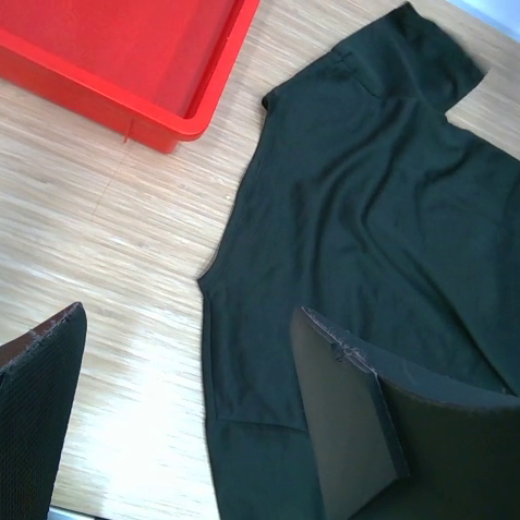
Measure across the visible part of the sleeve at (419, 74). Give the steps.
True size ≈ 14.1 cm
Edges: (373, 22), (449, 107)
Size in the image = √((449 − 373)² + (107 − 22)²) = 114 px
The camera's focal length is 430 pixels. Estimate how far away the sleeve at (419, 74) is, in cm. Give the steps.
Distance from the camera = focal length × true size / size in the image = 430 × 14.1 / 114 = 53.2 cm
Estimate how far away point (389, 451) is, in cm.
7.9
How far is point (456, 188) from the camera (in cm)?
49.9
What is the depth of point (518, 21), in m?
0.59
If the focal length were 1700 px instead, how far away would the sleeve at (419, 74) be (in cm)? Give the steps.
Distance from the camera = focal length × true size / size in the image = 1700 × 14.1 / 114 = 210.3 cm
